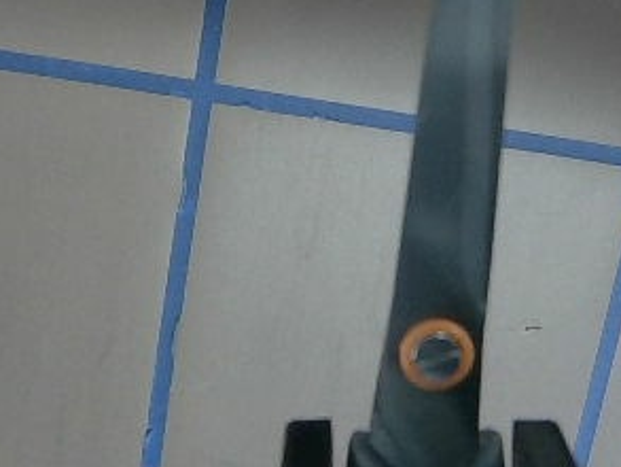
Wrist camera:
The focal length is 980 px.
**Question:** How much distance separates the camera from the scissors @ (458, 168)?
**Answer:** about 13.7 centimetres

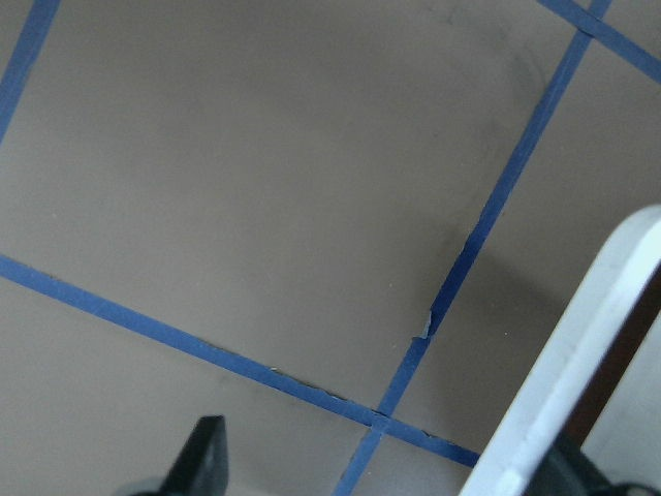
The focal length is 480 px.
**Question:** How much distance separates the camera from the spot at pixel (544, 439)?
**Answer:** about 12.5 centimetres

